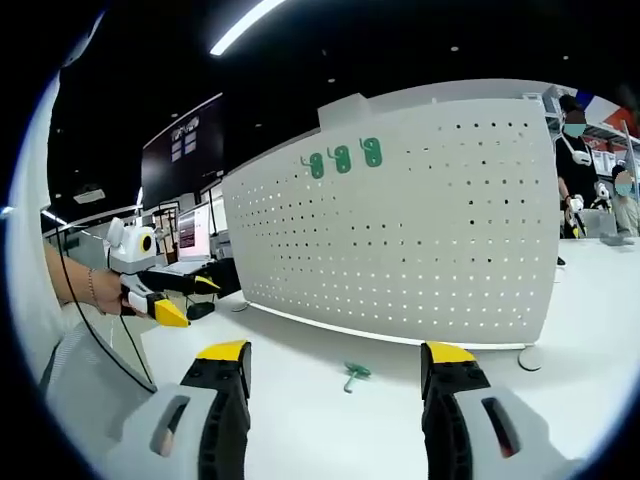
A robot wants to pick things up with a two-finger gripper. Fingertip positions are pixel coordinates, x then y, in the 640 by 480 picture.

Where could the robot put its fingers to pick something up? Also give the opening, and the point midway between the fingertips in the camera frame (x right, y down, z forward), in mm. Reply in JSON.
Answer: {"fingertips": [[351, 393], [358, 359]], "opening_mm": 76, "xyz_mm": [35, 191, 269]}

